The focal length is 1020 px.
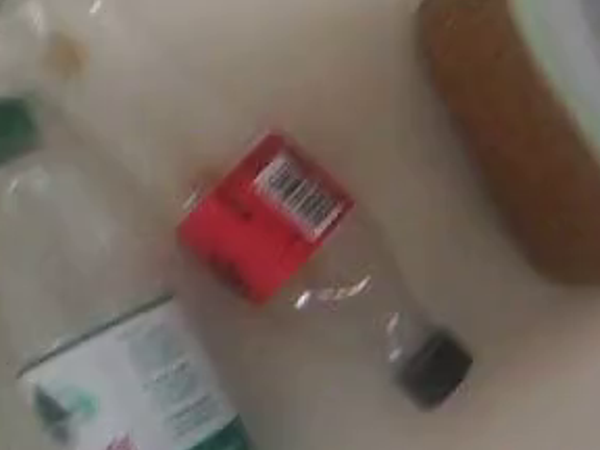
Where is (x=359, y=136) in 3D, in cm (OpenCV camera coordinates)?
(2.7, -4.1, 48.0)

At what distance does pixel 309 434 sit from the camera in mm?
452

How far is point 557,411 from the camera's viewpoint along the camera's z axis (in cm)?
47.0

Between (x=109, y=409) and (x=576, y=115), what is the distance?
0.627 feet

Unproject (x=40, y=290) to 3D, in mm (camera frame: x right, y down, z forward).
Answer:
(-105, 26, 446)

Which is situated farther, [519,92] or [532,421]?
[532,421]

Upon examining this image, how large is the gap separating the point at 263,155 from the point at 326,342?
9.3 cm

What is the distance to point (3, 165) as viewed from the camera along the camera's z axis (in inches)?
17.56

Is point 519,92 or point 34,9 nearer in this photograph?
point 519,92

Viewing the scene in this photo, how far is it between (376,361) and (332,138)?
4.05 inches

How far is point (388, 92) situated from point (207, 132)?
8.8cm

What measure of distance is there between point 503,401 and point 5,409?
20.9cm

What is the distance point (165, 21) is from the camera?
18.76 inches

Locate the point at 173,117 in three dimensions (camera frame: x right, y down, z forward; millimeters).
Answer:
(-57, -49, 469)

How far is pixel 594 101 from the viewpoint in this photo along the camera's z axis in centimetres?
27.0

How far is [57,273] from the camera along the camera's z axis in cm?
45.0

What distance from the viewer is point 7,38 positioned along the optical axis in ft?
1.53

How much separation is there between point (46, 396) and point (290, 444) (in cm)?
11.3

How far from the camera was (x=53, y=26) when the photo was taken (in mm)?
469

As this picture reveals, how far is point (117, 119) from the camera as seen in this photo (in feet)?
1.53
